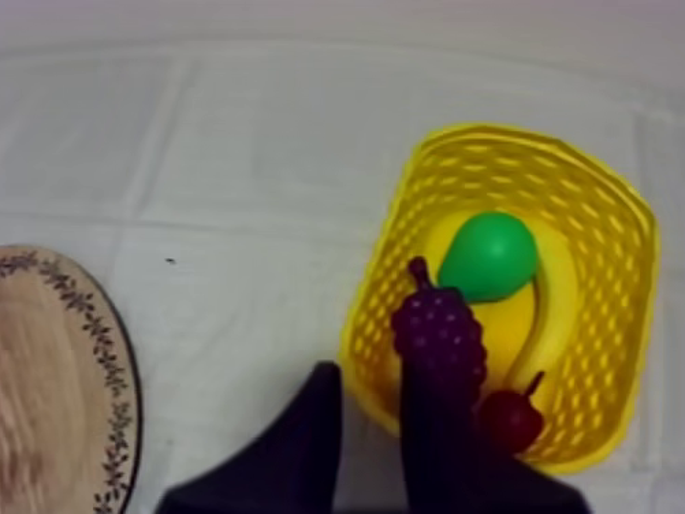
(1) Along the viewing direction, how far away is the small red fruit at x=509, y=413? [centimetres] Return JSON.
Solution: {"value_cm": 31}
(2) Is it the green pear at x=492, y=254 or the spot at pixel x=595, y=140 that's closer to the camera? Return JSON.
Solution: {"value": "green pear at x=492, y=254"}
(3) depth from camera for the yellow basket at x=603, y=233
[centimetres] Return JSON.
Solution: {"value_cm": 35}
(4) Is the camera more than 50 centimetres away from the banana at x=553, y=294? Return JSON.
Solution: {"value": false}
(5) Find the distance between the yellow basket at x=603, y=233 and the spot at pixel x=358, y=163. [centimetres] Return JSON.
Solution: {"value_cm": 21}
